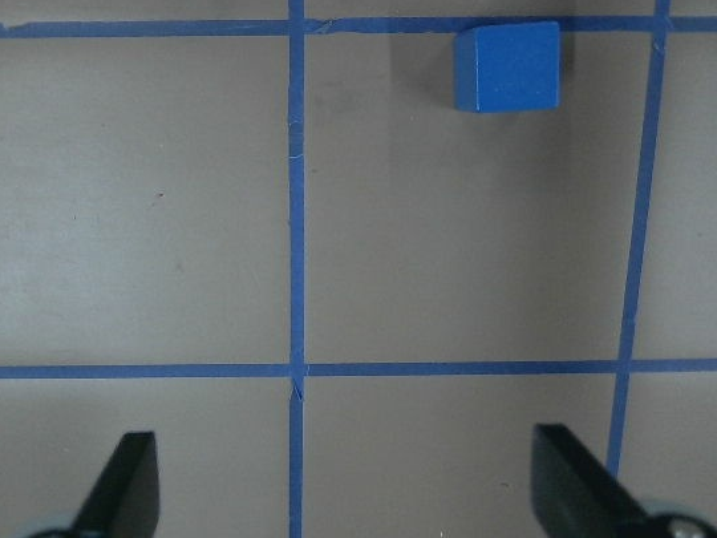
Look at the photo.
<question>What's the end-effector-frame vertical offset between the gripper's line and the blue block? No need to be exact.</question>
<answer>5 in up</answer>
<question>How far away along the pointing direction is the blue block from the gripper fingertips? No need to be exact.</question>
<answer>roughly 8 in</answer>
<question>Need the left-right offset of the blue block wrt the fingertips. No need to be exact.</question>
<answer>4 in to the right</answer>
